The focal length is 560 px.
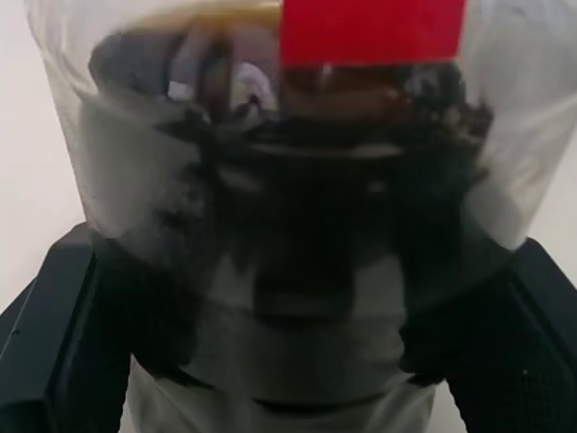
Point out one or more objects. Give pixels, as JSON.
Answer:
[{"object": "dark drink", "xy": [278, 185]}]

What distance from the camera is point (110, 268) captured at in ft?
0.23

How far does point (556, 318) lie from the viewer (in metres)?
0.07

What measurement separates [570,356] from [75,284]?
5.9cm

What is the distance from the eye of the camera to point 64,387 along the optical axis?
6.0cm

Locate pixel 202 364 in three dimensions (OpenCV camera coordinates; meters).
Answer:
(-0.011, 0.018, 0.070)

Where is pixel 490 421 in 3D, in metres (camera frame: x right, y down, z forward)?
(0.026, 0.027, 0.078)

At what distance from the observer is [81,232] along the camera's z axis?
0.08 meters

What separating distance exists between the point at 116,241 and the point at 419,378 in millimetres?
46

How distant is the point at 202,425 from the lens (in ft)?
0.26

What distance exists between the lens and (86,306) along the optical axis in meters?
0.07

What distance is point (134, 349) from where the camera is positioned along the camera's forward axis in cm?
7.7

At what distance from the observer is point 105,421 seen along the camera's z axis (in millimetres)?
73

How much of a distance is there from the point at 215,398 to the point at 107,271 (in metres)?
0.02
